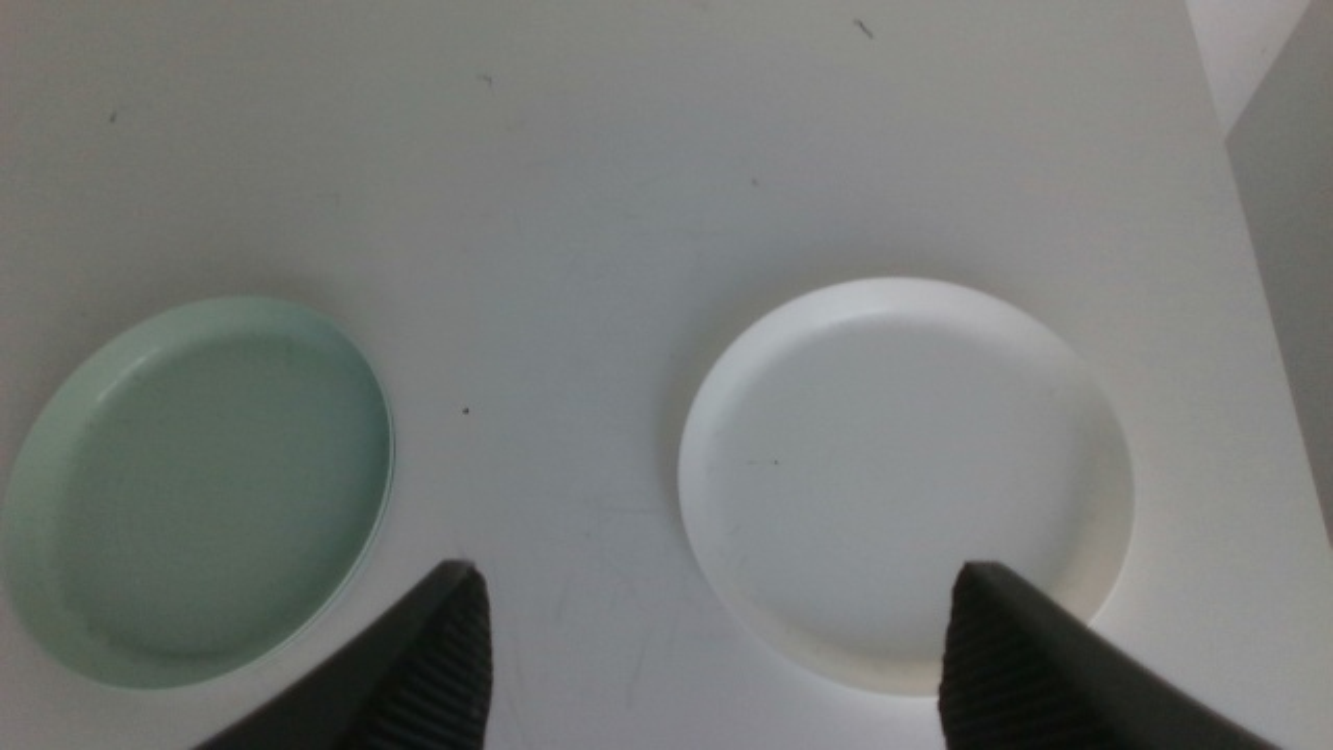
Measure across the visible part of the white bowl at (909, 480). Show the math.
True span: about 18.8 cm
Opposite edges: (705, 573), (1095, 386)
Apparent span = sqrt((1095 - 705)^2 + (573 - 386)^2) = 433 px
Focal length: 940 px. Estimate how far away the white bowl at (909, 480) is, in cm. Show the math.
Depth = focal length * true span / apparent span = 940 * 18.8 / 433 = 40.8 cm
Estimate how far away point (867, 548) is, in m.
0.406
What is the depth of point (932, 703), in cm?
38.3
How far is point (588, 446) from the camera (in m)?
0.444
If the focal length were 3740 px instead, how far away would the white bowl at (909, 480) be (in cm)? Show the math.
Depth = focal length * true span / apparent span = 3740 * 18.8 / 433 = 162.4 cm
